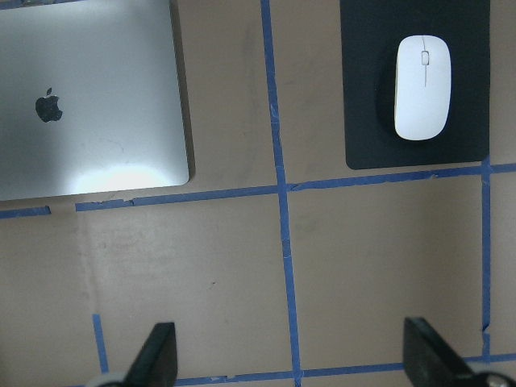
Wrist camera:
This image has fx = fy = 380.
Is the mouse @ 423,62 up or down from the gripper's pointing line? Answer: Move up.
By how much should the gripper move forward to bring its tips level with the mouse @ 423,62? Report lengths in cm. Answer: Close to 25.8 cm.
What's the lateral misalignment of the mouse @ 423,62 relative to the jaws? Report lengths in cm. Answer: Probably 16.1 cm right.
